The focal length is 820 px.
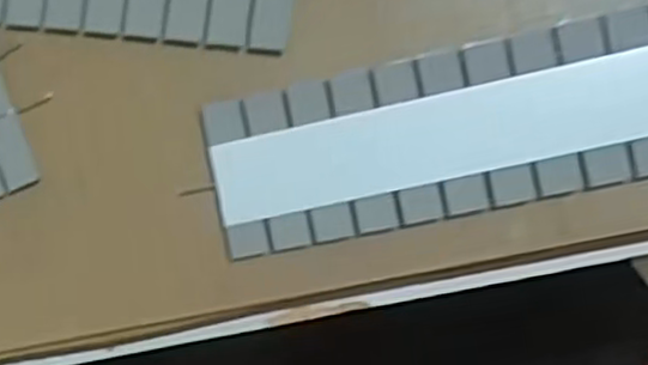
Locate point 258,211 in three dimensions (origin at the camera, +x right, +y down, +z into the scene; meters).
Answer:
(-0.017, 0.007, 0.207)

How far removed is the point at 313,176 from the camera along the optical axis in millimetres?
209

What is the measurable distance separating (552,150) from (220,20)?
8.6 centimetres

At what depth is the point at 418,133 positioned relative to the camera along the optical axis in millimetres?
210

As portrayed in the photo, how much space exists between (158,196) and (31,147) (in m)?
0.036

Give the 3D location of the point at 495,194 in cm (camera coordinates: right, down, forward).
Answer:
(3.9, 0.3, 21.1)

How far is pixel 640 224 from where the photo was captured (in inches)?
8.48

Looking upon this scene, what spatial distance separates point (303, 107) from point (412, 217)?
3.8 centimetres

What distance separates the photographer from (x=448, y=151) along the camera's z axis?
21.0 cm

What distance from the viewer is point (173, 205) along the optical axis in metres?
0.209

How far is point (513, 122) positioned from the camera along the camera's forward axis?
0.211m

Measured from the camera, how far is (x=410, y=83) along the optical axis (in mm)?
212

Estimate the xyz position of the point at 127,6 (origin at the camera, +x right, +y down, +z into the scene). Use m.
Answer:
(-0.051, -0.045, 0.209)

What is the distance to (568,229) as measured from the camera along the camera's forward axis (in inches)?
8.38

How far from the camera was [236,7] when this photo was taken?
0.689 ft

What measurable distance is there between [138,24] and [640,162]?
0.125 meters
